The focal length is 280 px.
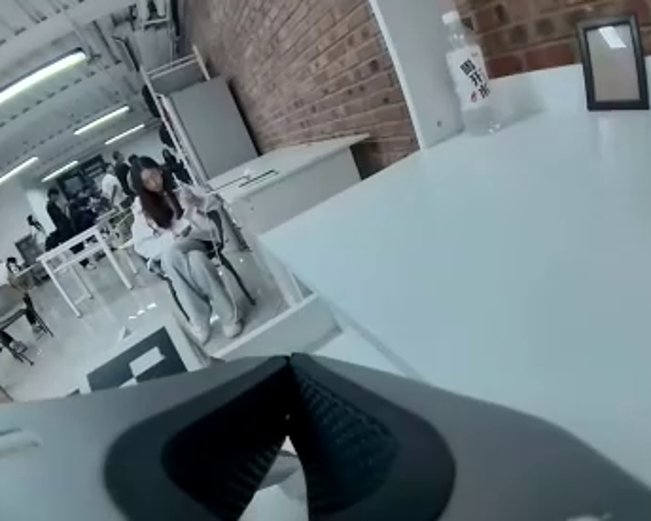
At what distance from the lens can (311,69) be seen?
1.072 metres

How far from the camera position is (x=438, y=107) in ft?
1.584

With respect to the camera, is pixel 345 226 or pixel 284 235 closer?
pixel 345 226

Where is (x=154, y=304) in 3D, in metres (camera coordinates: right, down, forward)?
(-1.386, 0.393, 2.102)

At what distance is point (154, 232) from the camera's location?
1444 mm

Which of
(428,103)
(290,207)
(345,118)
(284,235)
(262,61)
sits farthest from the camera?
(262,61)

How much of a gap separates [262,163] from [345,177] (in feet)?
1.839

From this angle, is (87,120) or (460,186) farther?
(87,120)

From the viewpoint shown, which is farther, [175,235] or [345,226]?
[175,235]

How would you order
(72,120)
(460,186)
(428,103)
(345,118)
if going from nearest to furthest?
(460,186) < (428,103) < (345,118) < (72,120)

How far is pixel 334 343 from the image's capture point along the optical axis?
1.506ft

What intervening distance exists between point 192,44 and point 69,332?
318.0 centimetres

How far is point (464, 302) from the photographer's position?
0.178 meters

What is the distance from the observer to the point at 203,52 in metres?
2.086

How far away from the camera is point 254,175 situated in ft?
3.544

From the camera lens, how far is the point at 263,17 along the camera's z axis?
3.550 feet

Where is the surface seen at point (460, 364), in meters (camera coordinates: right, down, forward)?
(0.071, 0.056, 0.145)

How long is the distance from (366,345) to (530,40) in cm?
66.8

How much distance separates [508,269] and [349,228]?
183 mm

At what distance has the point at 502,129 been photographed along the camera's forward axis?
1.425 ft

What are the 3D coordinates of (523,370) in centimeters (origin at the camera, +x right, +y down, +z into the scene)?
(9.7, 5.6, 12.7)

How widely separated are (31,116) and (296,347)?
14.928ft

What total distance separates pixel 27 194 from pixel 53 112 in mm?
1187
